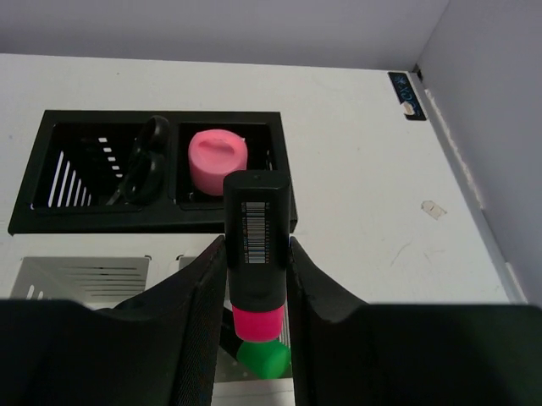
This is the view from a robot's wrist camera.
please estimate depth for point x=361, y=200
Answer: 0.411 metres
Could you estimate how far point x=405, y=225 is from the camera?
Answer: 0.401 metres
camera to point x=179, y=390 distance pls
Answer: 0.071 metres
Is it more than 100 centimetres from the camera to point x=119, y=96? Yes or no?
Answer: no
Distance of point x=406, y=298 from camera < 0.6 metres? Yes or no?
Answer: yes
